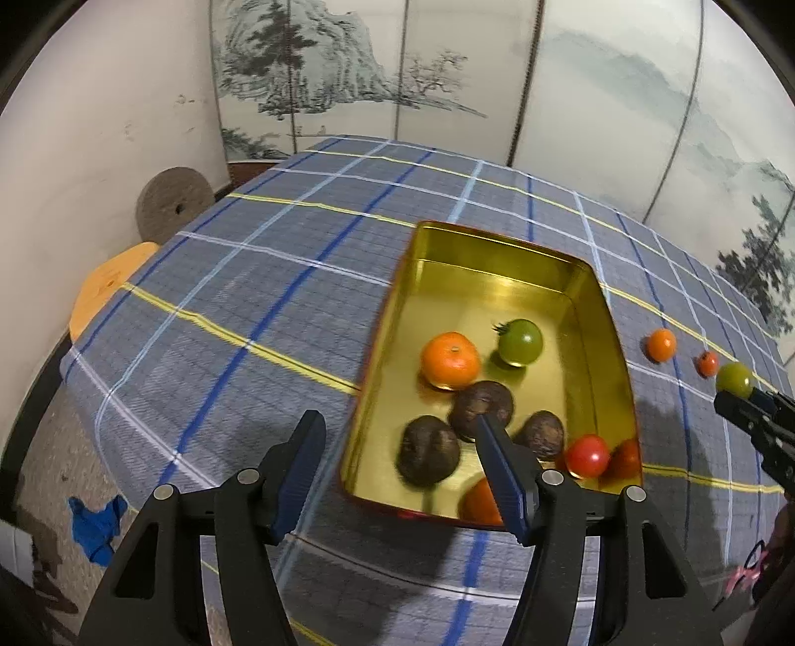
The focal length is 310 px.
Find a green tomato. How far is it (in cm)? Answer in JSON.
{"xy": [520, 342], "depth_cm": 20.8}
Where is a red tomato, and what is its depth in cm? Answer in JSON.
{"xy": [588, 455], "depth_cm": 15.8}
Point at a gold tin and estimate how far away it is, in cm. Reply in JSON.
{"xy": [497, 241], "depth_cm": 26.4}
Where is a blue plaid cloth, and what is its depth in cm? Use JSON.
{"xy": [278, 279], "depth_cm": 27.5}
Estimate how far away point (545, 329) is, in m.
0.26
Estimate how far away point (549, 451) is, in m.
0.17
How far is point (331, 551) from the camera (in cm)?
14.1
